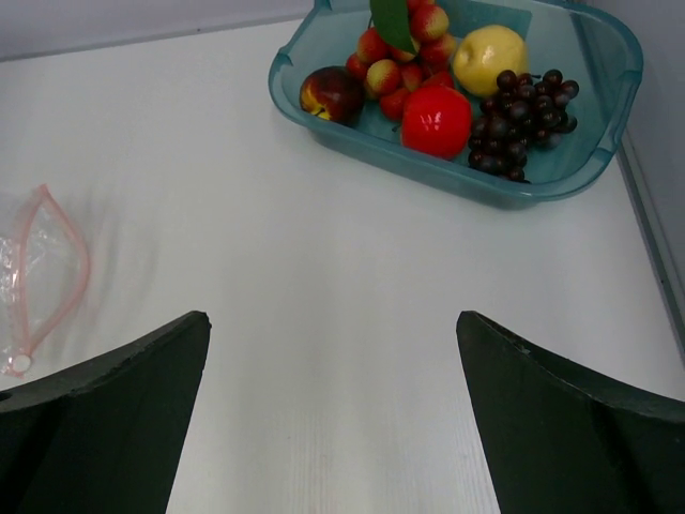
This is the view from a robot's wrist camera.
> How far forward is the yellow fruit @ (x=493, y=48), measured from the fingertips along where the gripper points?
0.384 m
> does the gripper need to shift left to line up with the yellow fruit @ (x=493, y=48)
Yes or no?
no
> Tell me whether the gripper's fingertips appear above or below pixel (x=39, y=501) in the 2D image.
above
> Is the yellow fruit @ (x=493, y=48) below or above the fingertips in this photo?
above
